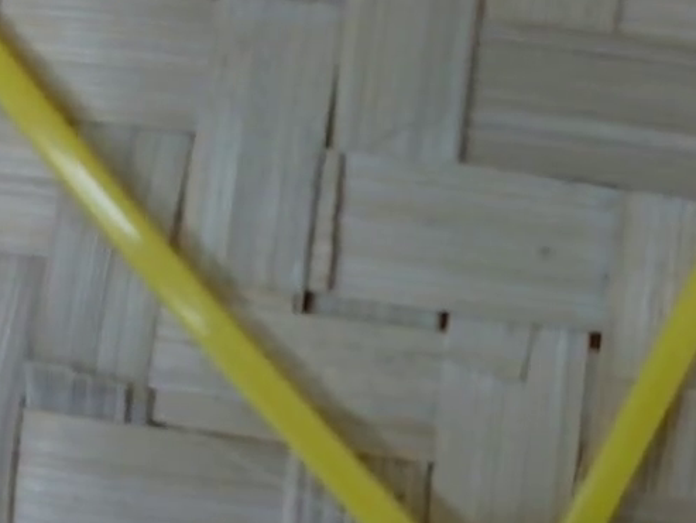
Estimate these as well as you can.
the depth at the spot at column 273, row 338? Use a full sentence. From the lens, the spot at column 273, row 338 is about 145 mm away.
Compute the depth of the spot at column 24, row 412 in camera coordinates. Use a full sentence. The camera's distance to the spot at column 24, row 412 comes out to 147 mm.
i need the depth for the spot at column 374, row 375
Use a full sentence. The spot at column 374, row 375 is at a depth of 143 mm.
